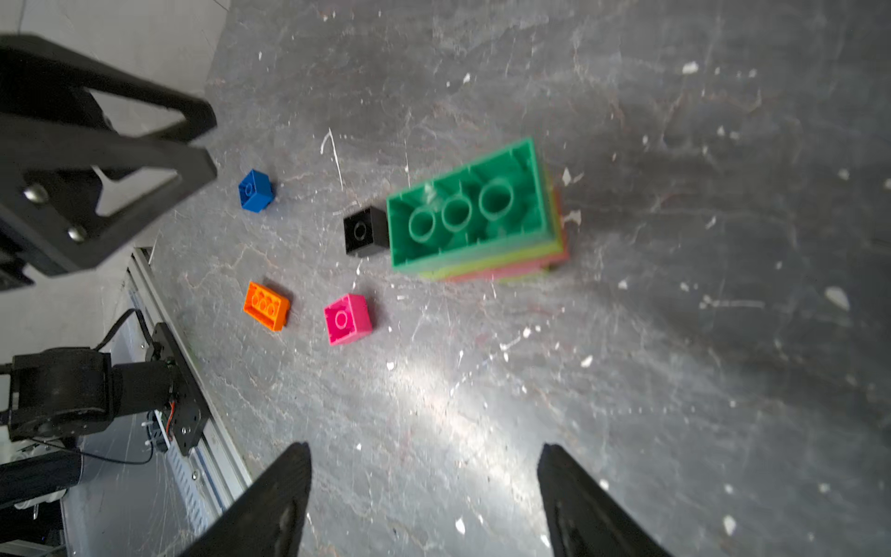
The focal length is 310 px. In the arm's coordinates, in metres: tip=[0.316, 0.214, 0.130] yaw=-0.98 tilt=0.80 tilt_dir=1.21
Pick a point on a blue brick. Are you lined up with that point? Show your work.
Blue brick: at (256, 190)
Where the gripper would land if lowered straight down: (529, 395)
Error right in the picture ~ -0.279 m
Error up in the picture ~ 0.177 m
Picture right, in the arm's axes = (cos(yaw), sin(yaw)) = (cos(-0.98), sin(-0.98)) = (0.557, -0.830)
Picture up, in the arm's axes = (-sin(yaw), cos(yaw)) = (0.830, 0.557)
Move = error right * picture right + error up * picture up = -0.279 * (0.557, -0.830) + 0.177 * (0.830, 0.557) = (-0.008, 0.330) m
Goal = tip + move = (0.316, 0.214) + (-0.008, 0.330) = (0.308, 0.544) m
Distance to move = sqrt((-0.008)**2 + 0.330**2) = 0.330 m
Lined up (within 0.02 m)? 0.330 >= 0.02, so no
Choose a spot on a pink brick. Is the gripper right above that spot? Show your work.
Pink brick: at (347, 318)
Where the gripper would land if lowered straight down: (529, 395)
Error right in the picture ~ -0.137 m
Error up in the picture ~ 0.045 m
Picture right, in the arm's axes = (cos(yaw), sin(yaw)) = (cos(-0.98), sin(-0.98)) = (0.557, -0.830)
Picture up, in the arm's axes = (-sin(yaw), cos(yaw)) = (0.830, 0.557)
Move = error right * picture right + error up * picture up = -0.137 * (0.557, -0.830) + 0.045 * (0.830, 0.557) = (-0.039, 0.139) m
Goal = tip + move = (0.316, 0.214) + (-0.039, 0.139) = (0.277, 0.353) m
Distance to move = sqrt((-0.039)**2 + 0.139**2) = 0.144 m
Lined up (within 0.02 m)? 0.144 >= 0.02, so no
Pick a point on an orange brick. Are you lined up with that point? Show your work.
Orange brick: at (265, 306)
Where the gripper would land if lowered straight down: (529, 395)
Error right in the picture ~ -0.267 m
Error up in the picture ~ 0.060 m
Picture right, in the arm's axes = (cos(yaw), sin(yaw)) = (cos(-0.98), sin(-0.98)) = (0.557, -0.830)
Picture up, in the arm's axes = (-sin(yaw), cos(yaw)) = (0.830, 0.557)
Move = error right * picture right + error up * picture up = -0.267 * (0.557, -0.830) + 0.060 * (0.830, 0.557) = (-0.099, 0.255) m
Goal = tip + move = (0.316, 0.214) + (-0.099, 0.255) = (0.217, 0.469) m
Distance to move = sqrt((-0.099)**2 + 0.255**2) = 0.274 m
Lined up (within 0.02 m)? 0.274 >= 0.02, so no
